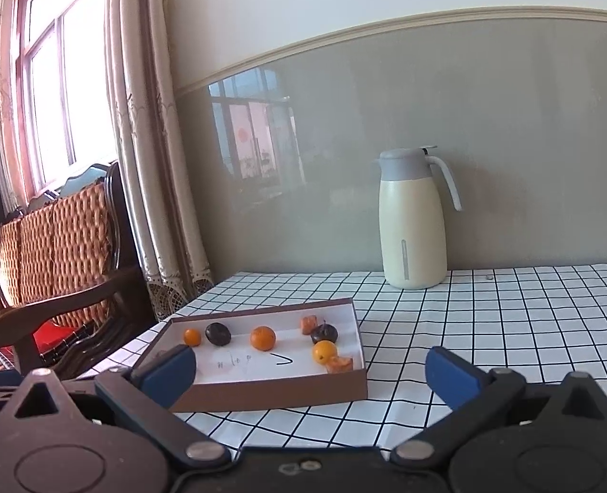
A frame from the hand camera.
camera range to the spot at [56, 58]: 1315 millimetres
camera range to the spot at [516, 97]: 583 millimetres
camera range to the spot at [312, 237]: 876 millimetres
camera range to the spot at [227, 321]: 607 millimetres
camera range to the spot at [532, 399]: 71 millimetres
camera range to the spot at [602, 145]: 519 millimetres
